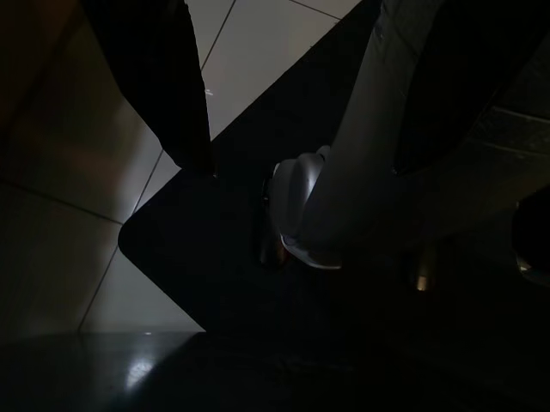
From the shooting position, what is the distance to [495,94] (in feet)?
0.205

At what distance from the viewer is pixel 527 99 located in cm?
6.1

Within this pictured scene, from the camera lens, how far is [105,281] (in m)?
0.546
